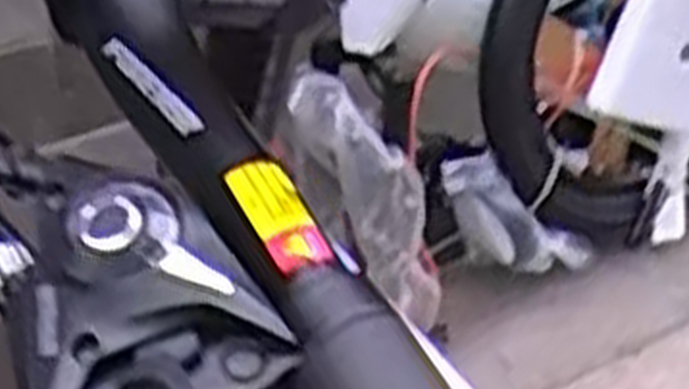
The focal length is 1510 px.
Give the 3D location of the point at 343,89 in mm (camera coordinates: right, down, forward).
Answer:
(-1, -97, 1394)

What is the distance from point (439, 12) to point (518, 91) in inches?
5.07

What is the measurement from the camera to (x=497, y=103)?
1495mm

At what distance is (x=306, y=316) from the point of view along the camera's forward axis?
330 millimetres

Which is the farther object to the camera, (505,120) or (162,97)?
(505,120)

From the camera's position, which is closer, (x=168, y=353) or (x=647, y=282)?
(x=168, y=353)

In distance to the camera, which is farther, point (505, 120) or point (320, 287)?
point (505, 120)

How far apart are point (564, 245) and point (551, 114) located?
140mm

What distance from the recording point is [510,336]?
62.25 inches

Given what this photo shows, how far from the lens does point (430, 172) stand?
1.493 m

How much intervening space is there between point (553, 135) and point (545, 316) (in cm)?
18.8

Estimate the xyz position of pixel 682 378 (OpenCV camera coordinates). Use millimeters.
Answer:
(326, 177, 1501)

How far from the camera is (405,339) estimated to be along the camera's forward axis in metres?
0.328

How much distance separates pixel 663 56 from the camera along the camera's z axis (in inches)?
59.89

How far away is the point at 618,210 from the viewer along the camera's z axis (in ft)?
5.289

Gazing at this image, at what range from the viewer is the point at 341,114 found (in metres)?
1.391

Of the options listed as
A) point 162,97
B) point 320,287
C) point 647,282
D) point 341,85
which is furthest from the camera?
point 647,282

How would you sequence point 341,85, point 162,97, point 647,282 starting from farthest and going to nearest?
point 647,282
point 341,85
point 162,97

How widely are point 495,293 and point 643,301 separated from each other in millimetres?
158

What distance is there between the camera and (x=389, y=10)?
138.4 centimetres

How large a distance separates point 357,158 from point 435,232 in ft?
0.633

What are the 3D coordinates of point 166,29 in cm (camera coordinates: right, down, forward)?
(-4.9, -4.5, 41.0)

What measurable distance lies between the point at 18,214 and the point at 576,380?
119.8cm
